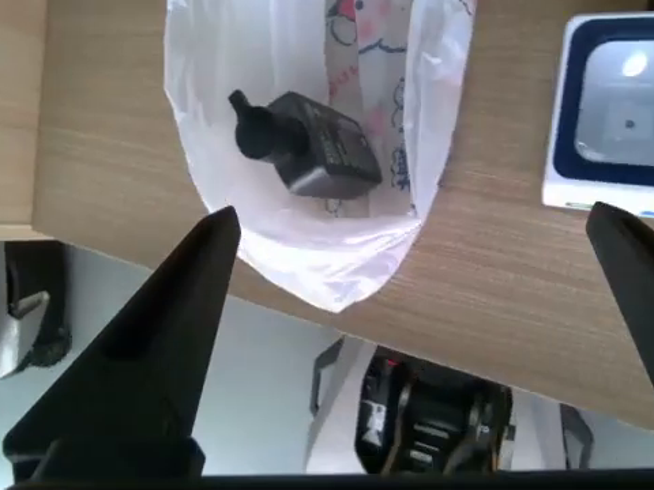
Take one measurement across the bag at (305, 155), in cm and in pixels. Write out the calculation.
Physical size ≈ 19.5 cm
Endpoints: (185, 155), (447, 155)
Size in the image = 447 − 185 = 262 px
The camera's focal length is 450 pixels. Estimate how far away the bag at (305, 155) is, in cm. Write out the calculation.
Distance from the camera = focal length × physical size / size in the image = 450 × 19.5 / 262 = 33.5 cm
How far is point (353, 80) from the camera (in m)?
0.36
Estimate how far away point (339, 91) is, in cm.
36.6
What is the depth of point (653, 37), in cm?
23.2
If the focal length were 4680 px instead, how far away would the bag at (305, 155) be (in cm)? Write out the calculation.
Distance from the camera = focal length × physical size / size in the image = 4680 × 19.5 / 262 = 348.3 cm
